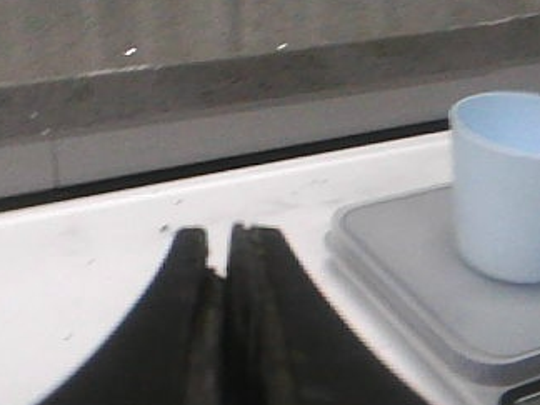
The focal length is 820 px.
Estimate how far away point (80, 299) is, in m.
0.479
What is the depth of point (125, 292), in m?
0.485
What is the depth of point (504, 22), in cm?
66.3
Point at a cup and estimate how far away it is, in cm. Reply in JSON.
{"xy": [537, 170], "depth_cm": 39.1}
